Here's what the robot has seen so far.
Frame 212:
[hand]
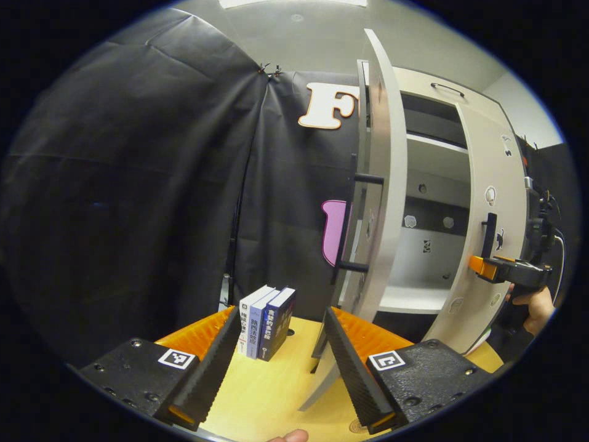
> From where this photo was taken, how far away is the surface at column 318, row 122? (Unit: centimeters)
72.1
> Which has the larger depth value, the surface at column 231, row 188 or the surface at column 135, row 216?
surface at column 231, row 188
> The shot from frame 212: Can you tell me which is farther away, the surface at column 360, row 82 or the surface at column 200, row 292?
surface at column 200, row 292
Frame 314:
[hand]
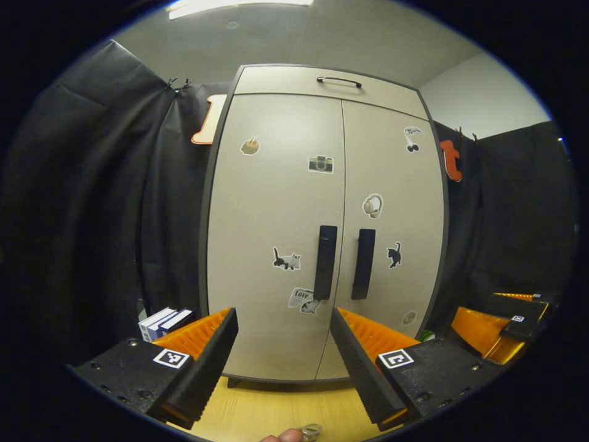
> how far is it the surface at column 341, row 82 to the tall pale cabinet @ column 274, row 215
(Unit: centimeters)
40.6
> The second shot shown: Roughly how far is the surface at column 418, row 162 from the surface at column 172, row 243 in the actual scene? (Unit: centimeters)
83.9
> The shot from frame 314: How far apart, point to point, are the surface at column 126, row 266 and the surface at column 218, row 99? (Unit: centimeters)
88.3
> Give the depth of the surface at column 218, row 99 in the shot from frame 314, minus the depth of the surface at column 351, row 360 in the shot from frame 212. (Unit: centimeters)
60.7
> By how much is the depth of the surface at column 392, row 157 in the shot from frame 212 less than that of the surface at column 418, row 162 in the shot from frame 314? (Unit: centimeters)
20.9
